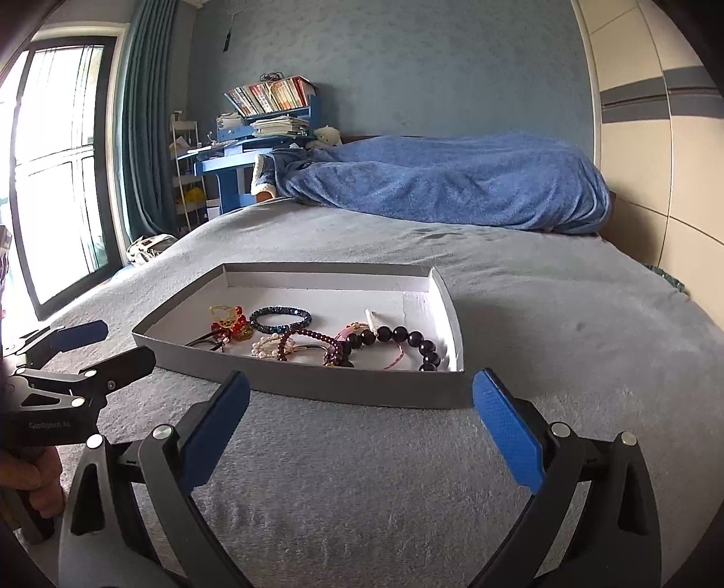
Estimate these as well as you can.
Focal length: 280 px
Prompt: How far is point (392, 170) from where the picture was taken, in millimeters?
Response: 955 millimeters.

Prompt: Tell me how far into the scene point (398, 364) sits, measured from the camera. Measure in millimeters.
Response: 224 millimeters.

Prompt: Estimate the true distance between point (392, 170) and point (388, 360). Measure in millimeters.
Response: 899 millimeters.

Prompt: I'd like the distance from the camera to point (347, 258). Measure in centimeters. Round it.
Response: 49 centimeters.

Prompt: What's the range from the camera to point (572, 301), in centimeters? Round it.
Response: 32 centimeters.

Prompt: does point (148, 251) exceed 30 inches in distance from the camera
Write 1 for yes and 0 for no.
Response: 1

